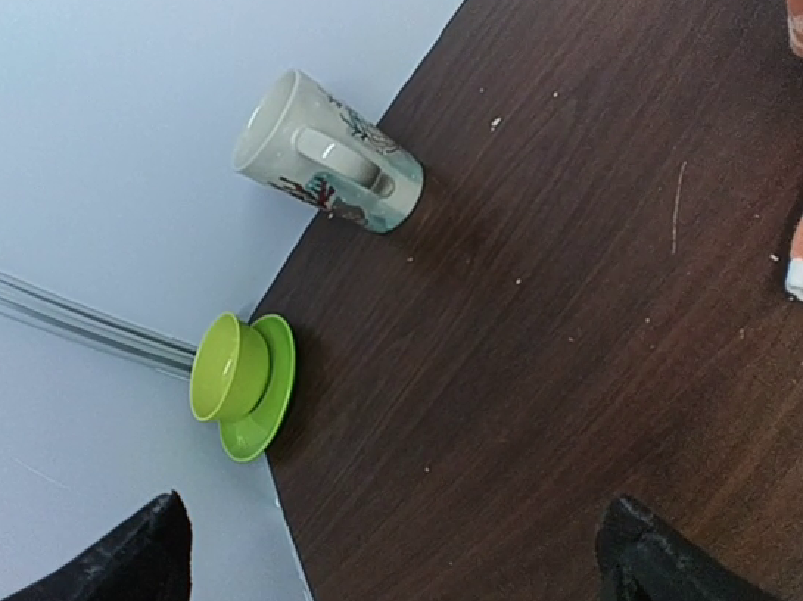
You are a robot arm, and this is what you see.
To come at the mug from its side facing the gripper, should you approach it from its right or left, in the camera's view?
right
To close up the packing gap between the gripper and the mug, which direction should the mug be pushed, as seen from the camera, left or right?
right
